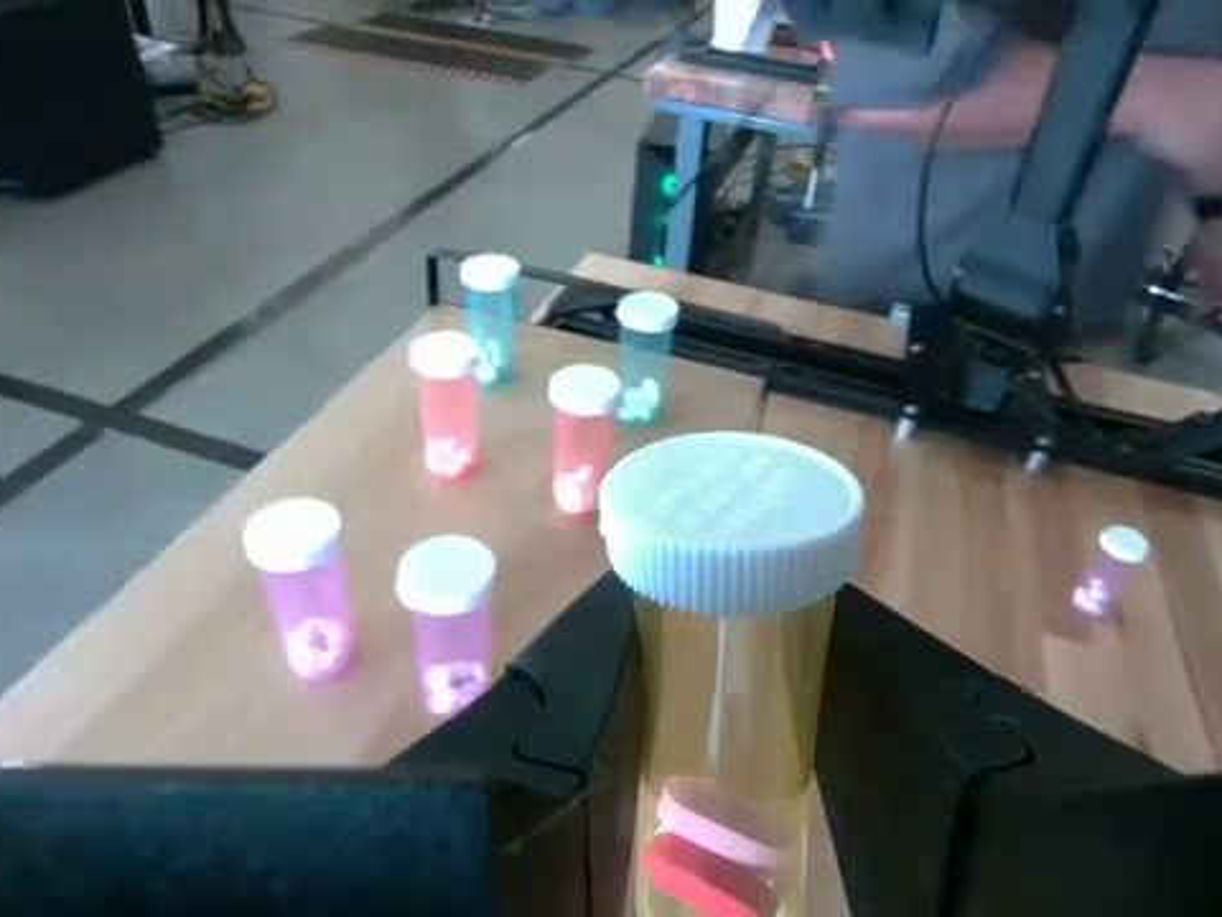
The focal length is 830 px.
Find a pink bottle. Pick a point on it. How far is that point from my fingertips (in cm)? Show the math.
Where the fingertips would meet: at (735, 609), depth: about 11.0 cm
Pink bottle: at (584, 385), depth: about 32.2 cm
Forward = object depth - fingertip depth = 32.2 - 11.0 = 21.2 cm
Right of the fingertips: about -3.9 cm
Down from the fingertips: about -5.0 cm
Total distance = sqrt(forward^2 + right^2 + down^2) = sqrt(21.2^2 + (-3.9)^2 + (-5.0)^2) = 22.1 cm
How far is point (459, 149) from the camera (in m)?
3.499
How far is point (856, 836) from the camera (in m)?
0.083
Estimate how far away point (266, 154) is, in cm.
323.8
